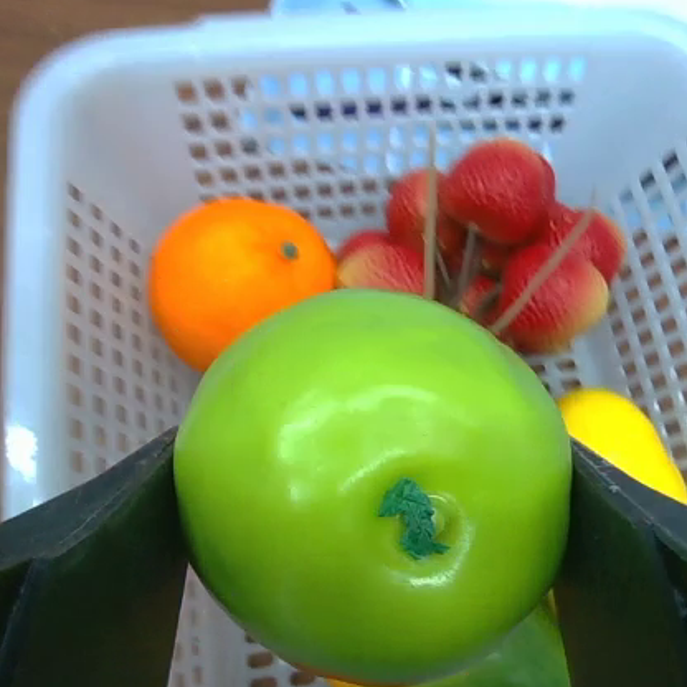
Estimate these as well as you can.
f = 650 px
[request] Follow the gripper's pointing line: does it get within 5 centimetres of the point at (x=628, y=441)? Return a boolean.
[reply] false
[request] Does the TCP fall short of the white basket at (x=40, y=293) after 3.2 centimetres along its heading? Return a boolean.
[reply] true
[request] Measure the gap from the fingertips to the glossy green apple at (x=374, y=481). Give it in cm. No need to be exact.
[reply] 5 centimetres
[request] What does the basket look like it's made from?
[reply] It seems to be made of white plastic.
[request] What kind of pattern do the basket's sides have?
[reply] They have a grid of small, squarish holes.
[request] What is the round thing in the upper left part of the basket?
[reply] An orange fruit, possibly artificial
